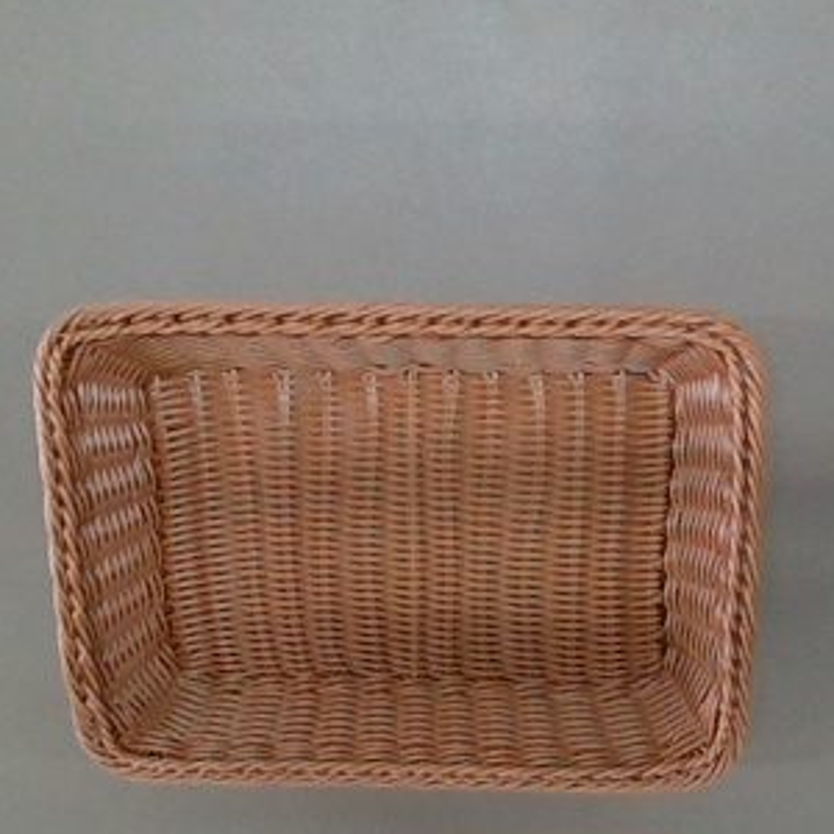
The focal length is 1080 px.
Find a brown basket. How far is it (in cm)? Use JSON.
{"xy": [379, 543], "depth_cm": 57.7}
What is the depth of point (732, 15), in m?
0.512
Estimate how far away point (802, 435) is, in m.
0.559
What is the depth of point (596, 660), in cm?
59.0
